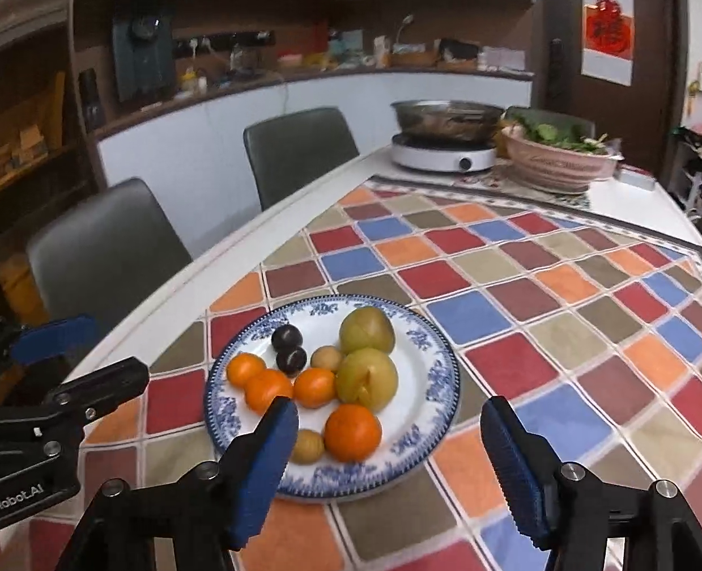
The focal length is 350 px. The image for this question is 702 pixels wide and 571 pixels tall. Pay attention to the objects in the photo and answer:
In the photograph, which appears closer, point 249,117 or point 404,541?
point 404,541

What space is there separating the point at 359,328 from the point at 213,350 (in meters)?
0.167

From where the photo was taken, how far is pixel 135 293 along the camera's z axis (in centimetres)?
71.3

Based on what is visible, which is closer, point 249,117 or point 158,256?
point 158,256

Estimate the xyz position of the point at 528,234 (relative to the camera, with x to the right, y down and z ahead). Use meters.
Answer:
(0.268, -0.082, 0.481)

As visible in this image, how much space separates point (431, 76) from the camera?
1.620 metres

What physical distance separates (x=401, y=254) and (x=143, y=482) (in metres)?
0.393

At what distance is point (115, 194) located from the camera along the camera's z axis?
27.08 inches

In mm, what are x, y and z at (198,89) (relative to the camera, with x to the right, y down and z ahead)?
(-663, -824, 1209)

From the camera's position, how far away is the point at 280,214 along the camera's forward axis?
614 mm

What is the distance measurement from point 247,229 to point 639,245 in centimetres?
67.5

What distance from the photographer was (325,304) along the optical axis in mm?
367

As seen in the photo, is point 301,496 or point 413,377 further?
point 413,377

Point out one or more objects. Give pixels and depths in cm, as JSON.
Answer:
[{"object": "green fruits", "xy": [367, 354], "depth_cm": 25.3}, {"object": "tabletop", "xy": [169, 314], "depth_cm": 40.2}, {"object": "hotpot pan", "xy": [447, 119], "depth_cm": 63.6}, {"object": "oranges", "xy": [353, 432], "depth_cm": 21.7}]

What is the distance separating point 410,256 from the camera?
0.451 metres

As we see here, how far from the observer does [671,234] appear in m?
0.473

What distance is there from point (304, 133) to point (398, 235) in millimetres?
575

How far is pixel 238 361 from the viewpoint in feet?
0.925
